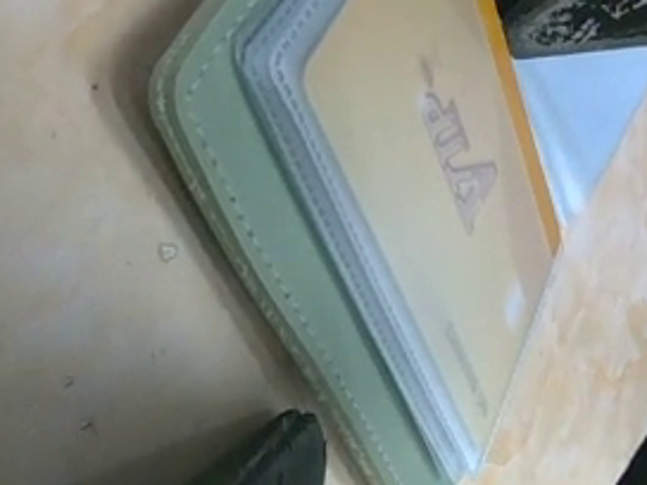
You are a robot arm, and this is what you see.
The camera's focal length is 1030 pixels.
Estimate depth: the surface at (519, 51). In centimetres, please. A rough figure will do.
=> 19 cm
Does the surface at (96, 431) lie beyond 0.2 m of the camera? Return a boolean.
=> false
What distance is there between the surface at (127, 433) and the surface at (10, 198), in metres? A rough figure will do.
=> 0.03 m
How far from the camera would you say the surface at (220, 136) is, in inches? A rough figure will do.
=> 5 in
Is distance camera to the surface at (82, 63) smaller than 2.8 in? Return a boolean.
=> false
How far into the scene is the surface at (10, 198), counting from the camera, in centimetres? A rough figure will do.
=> 11 cm
